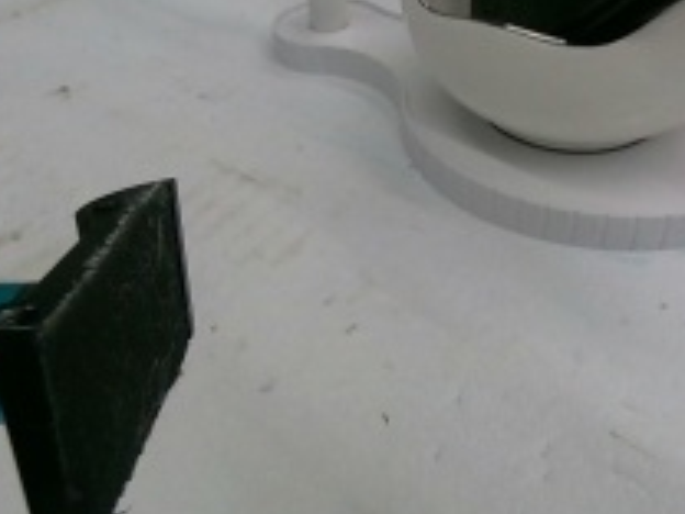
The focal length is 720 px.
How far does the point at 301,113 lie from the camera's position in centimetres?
32.8

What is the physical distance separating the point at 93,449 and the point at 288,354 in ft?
0.466

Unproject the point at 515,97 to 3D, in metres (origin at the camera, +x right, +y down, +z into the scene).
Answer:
(0.057, -0.053, 0.234)

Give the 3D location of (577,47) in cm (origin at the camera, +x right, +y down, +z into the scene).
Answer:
(7.0, -6.2, 20.8)

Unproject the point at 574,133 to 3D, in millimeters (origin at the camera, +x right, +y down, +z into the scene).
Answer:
(79, -42, 240)

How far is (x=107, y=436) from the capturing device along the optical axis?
0.085m

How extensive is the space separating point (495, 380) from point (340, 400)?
45mm

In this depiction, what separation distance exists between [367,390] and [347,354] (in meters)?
0.015

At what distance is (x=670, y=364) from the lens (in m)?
0.205

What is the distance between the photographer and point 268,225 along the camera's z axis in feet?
0.885

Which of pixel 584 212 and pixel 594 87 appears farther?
pixel 584 212

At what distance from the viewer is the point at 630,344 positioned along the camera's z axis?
21.2 cm

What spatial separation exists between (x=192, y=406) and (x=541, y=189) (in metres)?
0.138

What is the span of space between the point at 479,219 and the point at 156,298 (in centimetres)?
17.8

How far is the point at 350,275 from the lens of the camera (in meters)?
0.246

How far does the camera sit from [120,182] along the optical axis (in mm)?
300

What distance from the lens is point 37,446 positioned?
0.246 ft

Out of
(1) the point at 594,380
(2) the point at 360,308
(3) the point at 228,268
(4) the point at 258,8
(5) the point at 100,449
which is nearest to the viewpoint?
(5) the point at 100,449

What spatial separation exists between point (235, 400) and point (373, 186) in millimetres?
108

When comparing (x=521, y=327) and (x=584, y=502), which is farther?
(x=521, y=327)

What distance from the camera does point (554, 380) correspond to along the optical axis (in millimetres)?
205

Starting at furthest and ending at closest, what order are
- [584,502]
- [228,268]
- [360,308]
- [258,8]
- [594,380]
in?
1. [258,8]
2. [228,268]
3. [360,308]
4. [594,380]
5. [584,502]

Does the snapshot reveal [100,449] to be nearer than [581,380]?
Yes
